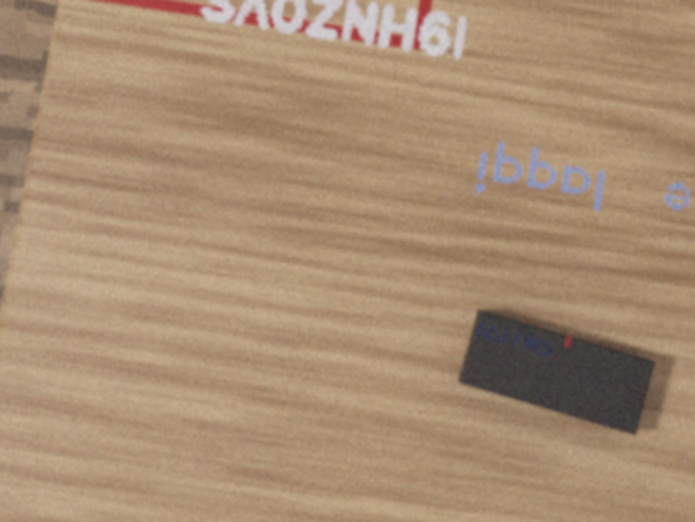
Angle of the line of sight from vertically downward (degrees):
2
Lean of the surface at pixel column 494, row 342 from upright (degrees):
90
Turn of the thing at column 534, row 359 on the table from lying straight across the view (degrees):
17
